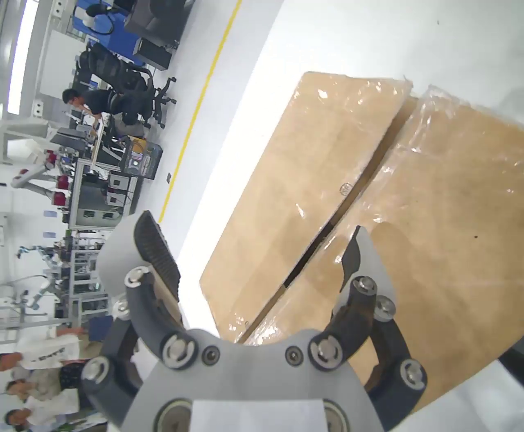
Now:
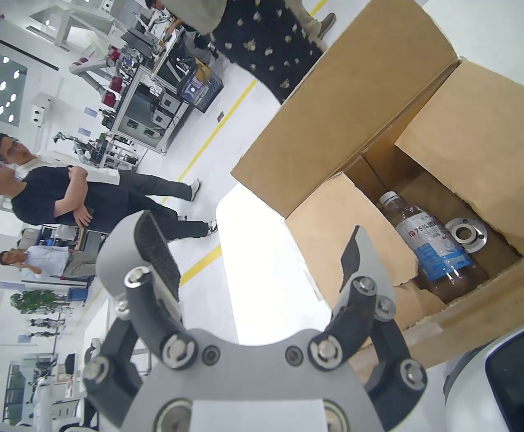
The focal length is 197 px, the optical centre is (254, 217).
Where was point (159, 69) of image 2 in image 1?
[97, 156]
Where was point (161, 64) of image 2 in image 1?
[97, 151]
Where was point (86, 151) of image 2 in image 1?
[54, 254]
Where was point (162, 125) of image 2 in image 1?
[118, 204]
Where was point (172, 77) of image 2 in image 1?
[112, 158]
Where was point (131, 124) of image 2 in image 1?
[87, 214]
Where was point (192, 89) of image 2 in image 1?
[135, 163]
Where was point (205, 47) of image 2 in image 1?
[135, 122]
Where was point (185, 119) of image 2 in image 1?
[139, 191]
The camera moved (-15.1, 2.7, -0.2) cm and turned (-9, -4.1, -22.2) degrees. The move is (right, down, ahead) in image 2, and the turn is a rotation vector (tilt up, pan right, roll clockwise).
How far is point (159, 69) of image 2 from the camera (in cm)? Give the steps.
In image 1: (97, 156)
Lens distortion: too large to triangulate
Depth by eye ≈ 250.1 cm
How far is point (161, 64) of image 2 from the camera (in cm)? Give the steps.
In image 1: (97, 151)
Lens distortion: too large to triangulate
Depth by eye ≈ 237.4 cm
